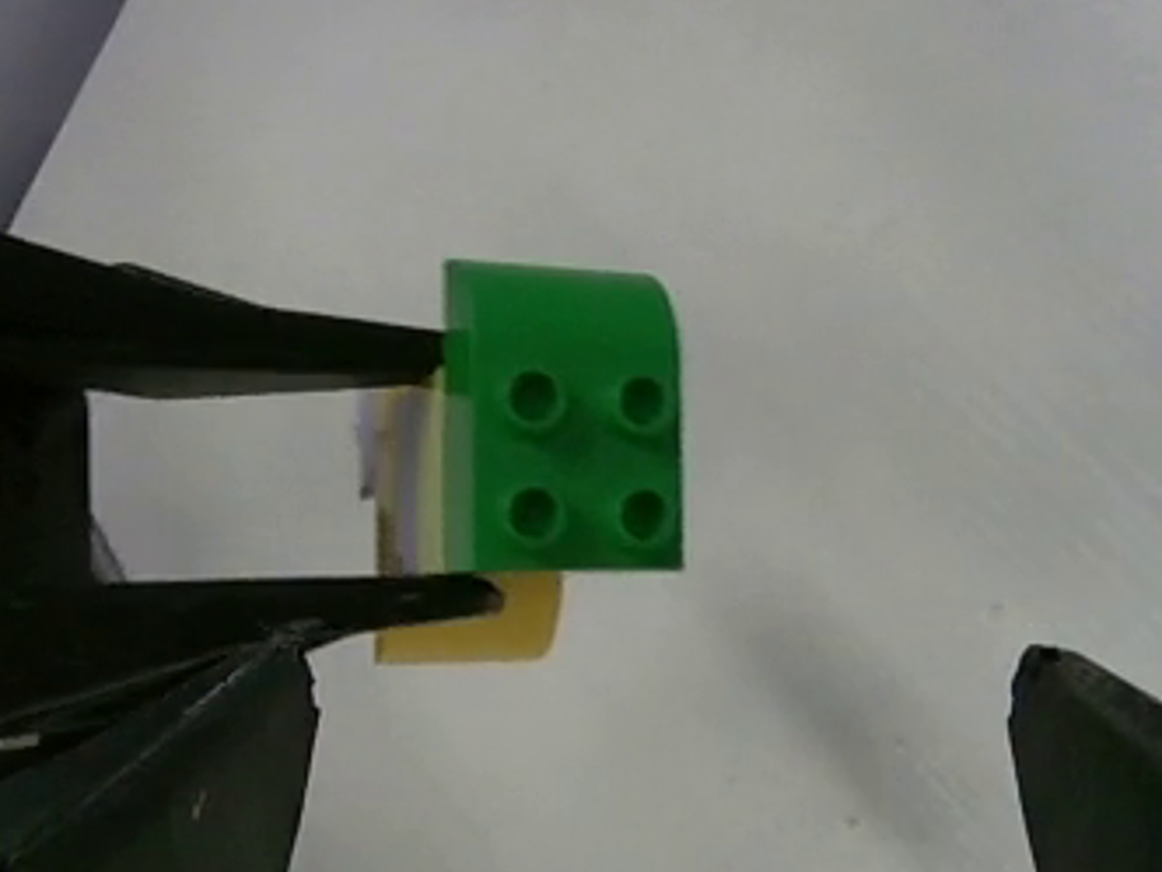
> I'd like the distance from the camera to the glossy lime brick. Tell me briefly.
Looks like 7.7 inches.
> Tell me if the glossy lime brick would slide into a 0.7 inches opening without touching the sides. Answer yes or no.
No
